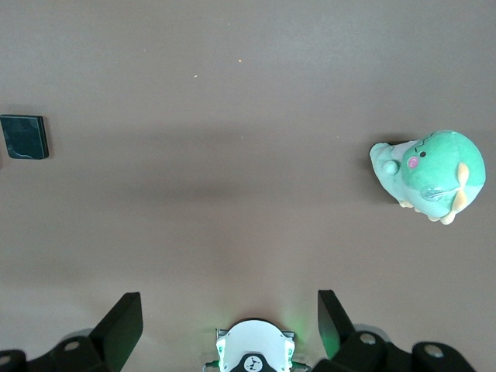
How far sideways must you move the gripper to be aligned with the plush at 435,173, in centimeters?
It comes to 26.3cm right.
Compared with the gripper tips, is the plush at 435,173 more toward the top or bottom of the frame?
The plush at 435,173 is nearer the top of the frame than the gripper tips.
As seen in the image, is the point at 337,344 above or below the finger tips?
The point at 337,344 appears below the finger tips in the image.
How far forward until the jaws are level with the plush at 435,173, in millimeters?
I'd say 243mm.
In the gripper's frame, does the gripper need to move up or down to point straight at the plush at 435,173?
Go up.
